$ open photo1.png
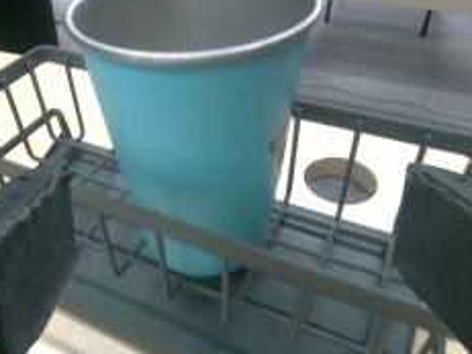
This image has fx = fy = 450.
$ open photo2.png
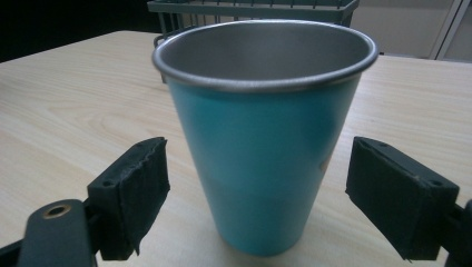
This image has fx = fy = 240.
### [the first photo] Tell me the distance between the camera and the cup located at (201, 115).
About 5.1 inches

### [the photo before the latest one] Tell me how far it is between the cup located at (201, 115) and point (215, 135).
About 0.4 inches

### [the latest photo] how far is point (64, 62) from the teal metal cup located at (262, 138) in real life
About 20.1 inches

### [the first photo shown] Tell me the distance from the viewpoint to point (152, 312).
About 8.6 inches

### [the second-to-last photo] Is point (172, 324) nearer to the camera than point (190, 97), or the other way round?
Point (190, 97)

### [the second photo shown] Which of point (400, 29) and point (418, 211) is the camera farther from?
Point (400, 29)

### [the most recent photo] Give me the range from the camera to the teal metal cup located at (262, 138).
About 3.1 inches

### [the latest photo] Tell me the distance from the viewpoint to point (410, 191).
About 2.7 inches

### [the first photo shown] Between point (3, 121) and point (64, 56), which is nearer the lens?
Point (64, 56)

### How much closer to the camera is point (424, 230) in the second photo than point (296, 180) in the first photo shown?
10.1 inches

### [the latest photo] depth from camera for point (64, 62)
About 17.6 inches

